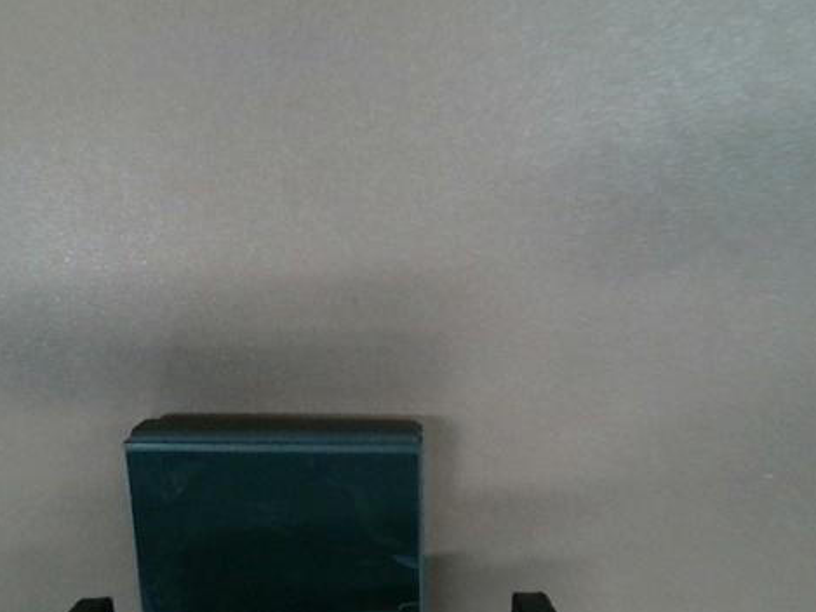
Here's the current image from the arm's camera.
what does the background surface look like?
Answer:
It's a plain, smooth grey-beige surface with a slight sheen and some soft shadows.
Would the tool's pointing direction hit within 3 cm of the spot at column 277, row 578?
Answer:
yes
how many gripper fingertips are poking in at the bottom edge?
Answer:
two
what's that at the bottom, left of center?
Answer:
a dark teal, box-like object with a flat face
